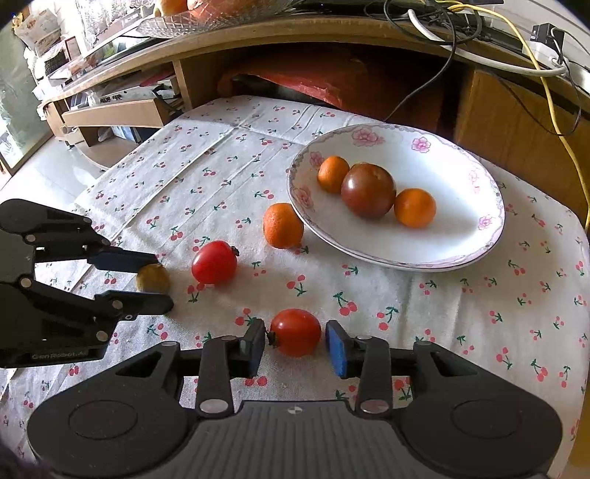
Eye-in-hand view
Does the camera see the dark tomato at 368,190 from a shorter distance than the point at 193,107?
yes
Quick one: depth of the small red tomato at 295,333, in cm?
I'd say 14.4 centimeters.
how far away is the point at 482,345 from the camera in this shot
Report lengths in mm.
The depth is 147 millimeters.
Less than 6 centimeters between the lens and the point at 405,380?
no
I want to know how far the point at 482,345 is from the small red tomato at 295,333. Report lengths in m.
Best guess: 0.127 meters.
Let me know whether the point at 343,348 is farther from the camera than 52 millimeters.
yes
